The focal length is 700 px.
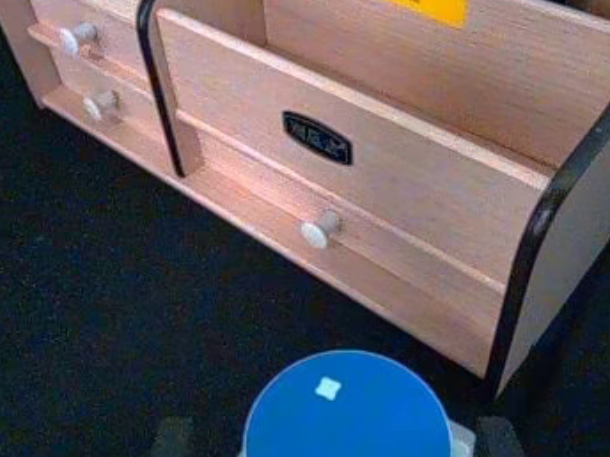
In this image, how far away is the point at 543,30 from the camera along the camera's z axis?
22.1 centimetres

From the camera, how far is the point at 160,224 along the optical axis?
31.0 cm

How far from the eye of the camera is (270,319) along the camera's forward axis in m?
0.272

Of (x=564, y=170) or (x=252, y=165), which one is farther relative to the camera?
(x=252, y=165)

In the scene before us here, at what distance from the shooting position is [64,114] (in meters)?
0.360

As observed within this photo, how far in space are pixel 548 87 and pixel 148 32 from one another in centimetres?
14.6

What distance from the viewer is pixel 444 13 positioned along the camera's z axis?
0.793 ft

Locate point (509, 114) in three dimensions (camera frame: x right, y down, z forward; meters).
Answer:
(0.074, -0.042, 0.252)

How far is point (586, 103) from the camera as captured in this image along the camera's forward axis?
0.745 feet

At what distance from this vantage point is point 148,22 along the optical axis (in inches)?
10.18

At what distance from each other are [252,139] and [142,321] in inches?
3.31

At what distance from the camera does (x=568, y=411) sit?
0.781 feet

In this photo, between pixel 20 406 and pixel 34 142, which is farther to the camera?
pixel 34 142

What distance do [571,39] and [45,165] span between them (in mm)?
247

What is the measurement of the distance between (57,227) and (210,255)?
7.4 cm

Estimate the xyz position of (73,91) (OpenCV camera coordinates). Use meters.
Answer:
(-0.122, -0.072, 0.365)

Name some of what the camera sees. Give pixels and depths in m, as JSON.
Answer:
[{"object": "watermelon frost", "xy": [344, 452], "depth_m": 0.169}]
